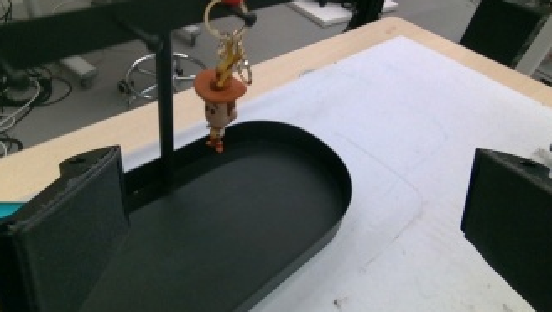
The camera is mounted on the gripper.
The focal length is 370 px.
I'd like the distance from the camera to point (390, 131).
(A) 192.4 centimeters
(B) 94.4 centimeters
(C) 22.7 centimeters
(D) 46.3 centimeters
D
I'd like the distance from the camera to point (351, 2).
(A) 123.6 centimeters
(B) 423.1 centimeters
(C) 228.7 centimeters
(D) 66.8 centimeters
C
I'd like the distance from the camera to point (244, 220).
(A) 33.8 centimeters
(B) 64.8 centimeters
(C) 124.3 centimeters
A
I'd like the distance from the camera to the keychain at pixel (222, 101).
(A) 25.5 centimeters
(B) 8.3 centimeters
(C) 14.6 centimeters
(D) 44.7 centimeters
A
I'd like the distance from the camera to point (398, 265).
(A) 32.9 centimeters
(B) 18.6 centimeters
A
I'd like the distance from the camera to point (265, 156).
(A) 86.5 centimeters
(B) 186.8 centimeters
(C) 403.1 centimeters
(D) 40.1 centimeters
D
